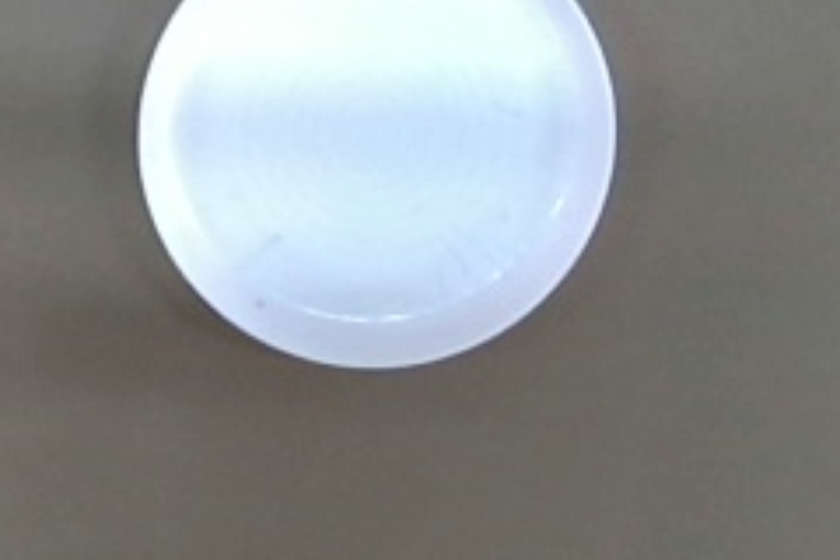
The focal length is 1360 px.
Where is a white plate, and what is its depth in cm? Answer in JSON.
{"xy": [376, 99], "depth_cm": 53.4}
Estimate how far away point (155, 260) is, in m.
0.55
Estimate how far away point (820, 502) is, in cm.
56.0
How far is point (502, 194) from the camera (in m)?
0.54
